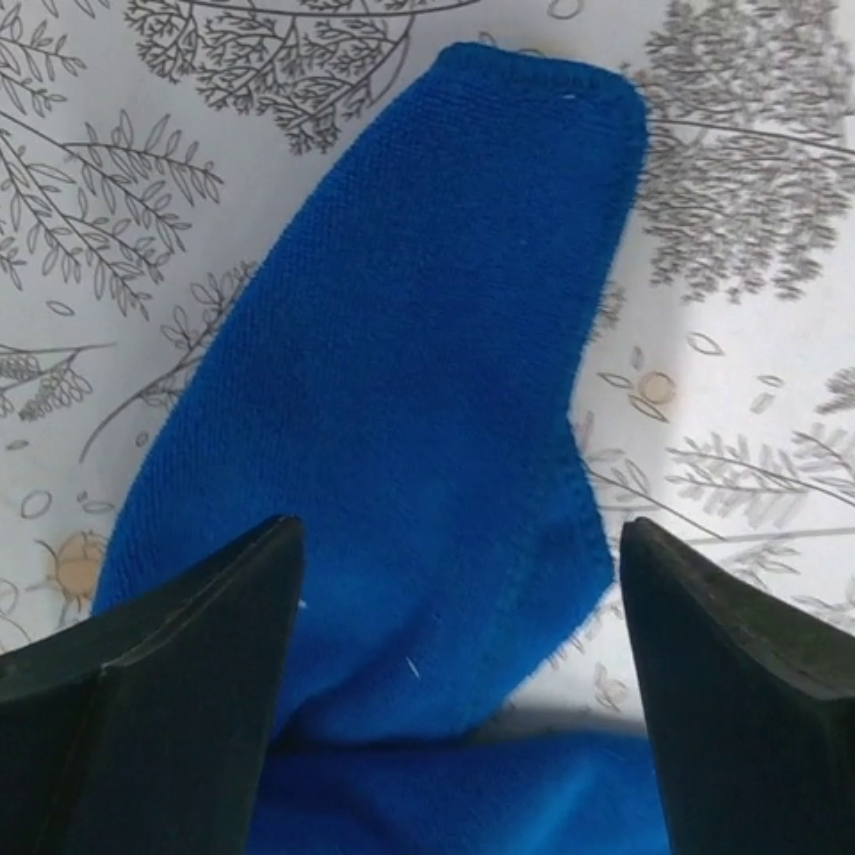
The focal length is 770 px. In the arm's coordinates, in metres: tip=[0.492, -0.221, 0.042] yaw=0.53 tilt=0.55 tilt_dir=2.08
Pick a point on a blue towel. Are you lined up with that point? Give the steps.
Blue towel: at (367, 417)
Going straight down, the gripper lands at: (461, 485)
Offset right in the picture ≈ -0.020 m
Offset up in the picture ≈ 0.017 m
Picture right, in the arm's axes = (cos(yaw), sin(yaw)) = (cos(0.53), sin(0.53)) = (0.863, 0.506)
Picture up, in the arm's axes = (-sin(yaw), cos(yaw)) = (-0.506, 0.863)
Move = offset right × picture right + offset up × picture up = -0.020 × (0.863, 0.506) + 0.017 × (-0.506, 0.863) = (-0.026, 0.005) m
Goal = tip + move = (0.492, -0.221) + (-0.026, 0.005) = (0.466, -0.216) m
Length of the move = √((-0.026)² + 0.005²) = 0.026 m
Lined up (within 0.02 m)? 0.026 ≥ 0.02, so no
